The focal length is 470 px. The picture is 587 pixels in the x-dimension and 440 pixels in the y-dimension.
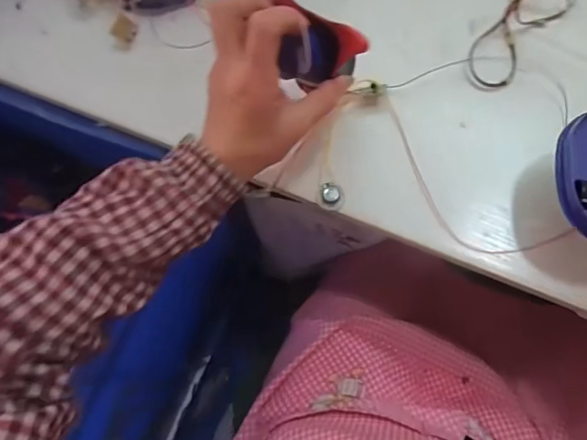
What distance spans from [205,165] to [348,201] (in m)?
0.138

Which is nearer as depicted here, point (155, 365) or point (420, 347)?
point (420, 347)

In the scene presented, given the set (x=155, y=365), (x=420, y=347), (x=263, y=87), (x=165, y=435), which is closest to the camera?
(x=263, y=87)

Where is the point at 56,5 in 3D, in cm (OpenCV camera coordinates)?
(-24.4, -22.5, 51.4)

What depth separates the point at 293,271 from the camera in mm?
720

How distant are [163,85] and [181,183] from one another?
194mm

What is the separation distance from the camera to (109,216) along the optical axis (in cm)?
32.7

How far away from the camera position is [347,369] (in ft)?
1.711

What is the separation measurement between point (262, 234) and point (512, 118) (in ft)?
1.252

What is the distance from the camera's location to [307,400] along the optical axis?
0.513 m

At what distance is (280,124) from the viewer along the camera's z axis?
0.327m

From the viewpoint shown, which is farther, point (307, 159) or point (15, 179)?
point (15, 179)

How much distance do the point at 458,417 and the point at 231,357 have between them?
0.591m

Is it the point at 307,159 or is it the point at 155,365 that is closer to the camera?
the point at 307,159

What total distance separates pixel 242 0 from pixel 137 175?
13.4 centimetres

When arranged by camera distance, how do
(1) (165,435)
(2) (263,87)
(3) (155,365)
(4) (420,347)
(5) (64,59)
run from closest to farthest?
1. (2) (263,87)
2. (5) (64,59)
3. (4) (420,347)
4. (3) (155,365)
5. (1) (165,435)

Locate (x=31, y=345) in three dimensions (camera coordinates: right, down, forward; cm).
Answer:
(-14.6, 7.0, 29.8)

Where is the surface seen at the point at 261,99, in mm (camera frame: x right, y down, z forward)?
(-20, -80, 313)

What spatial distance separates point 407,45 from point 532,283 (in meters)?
0.245

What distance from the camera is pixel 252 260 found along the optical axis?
0.842 metres

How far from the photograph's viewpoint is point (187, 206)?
324 millimetres

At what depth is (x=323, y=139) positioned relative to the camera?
16.87 inches

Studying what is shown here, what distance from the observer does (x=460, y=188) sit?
1.328 ft
